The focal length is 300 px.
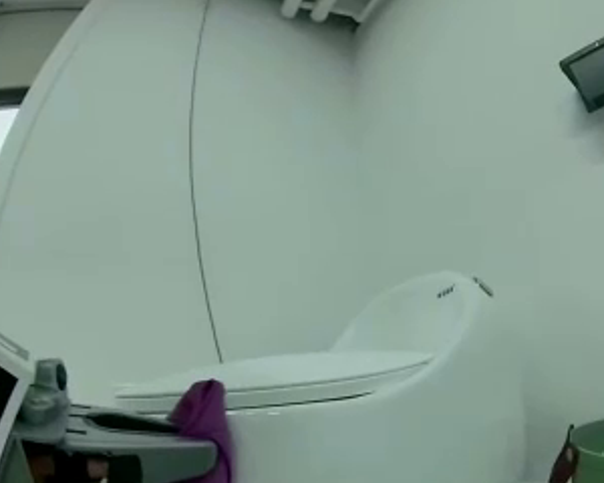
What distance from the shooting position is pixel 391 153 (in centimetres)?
137.5

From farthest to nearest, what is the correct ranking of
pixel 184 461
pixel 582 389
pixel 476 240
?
pixel 476 240 → pixel 582 389 → pixel 184 461

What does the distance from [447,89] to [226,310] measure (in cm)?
115.8

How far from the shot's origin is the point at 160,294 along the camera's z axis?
3.541ft

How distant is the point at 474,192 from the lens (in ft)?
2.91

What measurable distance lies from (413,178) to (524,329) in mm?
745

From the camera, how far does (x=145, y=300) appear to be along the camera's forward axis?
1058mm

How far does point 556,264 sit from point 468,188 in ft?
1.33

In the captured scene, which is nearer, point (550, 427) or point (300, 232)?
point (550, 427)

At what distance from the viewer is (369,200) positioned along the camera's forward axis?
57.88 inches

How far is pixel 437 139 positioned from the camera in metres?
1.10

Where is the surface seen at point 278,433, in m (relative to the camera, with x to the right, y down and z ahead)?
(-0.030, 0.171, 0.248)

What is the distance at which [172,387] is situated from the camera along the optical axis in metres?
0.27

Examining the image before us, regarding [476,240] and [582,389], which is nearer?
[582,389]

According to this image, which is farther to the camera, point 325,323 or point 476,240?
point 325,323

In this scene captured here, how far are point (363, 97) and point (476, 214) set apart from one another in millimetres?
1169

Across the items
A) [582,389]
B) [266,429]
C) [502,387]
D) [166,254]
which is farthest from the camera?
[166,254]

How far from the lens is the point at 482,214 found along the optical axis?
32.93 inches

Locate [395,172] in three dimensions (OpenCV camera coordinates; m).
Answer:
(0.383, -0.310, 1.319)

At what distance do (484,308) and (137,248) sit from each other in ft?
3.70

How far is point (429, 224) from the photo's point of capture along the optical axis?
104.6cm

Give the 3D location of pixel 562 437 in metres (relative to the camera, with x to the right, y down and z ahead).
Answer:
(0.587, 0.415, 0.424)

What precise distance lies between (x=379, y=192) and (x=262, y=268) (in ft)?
2.03
